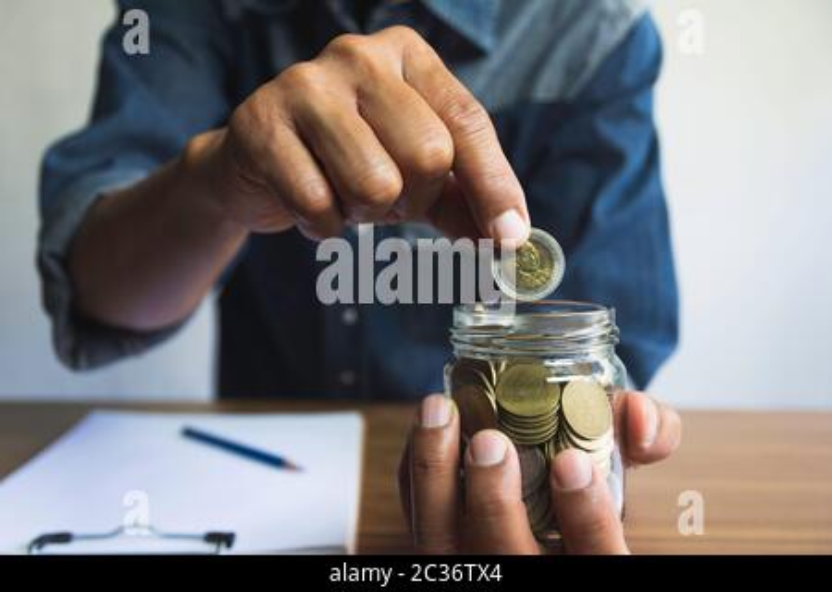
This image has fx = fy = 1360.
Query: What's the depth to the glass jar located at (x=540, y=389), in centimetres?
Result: 56.4
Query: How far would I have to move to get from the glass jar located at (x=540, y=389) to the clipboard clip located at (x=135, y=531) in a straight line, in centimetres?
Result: 22.0
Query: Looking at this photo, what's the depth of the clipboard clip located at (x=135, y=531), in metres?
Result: 0.655
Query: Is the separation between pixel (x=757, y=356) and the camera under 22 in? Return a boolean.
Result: False
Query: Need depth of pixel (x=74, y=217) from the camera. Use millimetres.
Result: 917
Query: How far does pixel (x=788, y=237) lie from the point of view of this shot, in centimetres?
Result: 96.3
